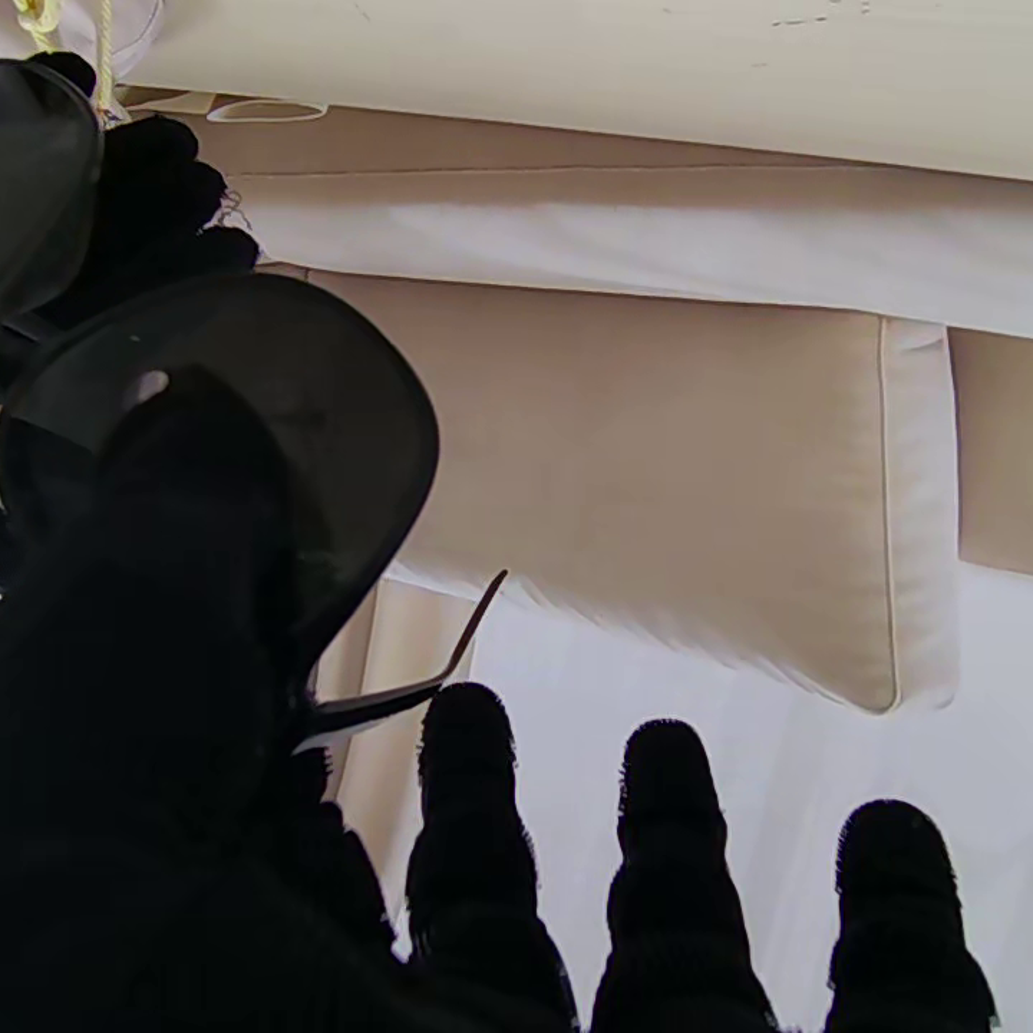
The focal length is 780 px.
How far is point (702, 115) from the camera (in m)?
0.412
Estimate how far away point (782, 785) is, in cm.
48.4
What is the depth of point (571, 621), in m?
0.535
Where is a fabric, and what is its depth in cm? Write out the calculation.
Location: (697, 478)
Edge pixels: (621, 628), (646, 299)
Apparent size = √((646 - 621)² + (628 - 299)²) = 330 px
Physical size ≈ 20.6 cm
Distance = focal length × physical size / apparent size = 780 × 20.6 / 330 = 48.7 cm
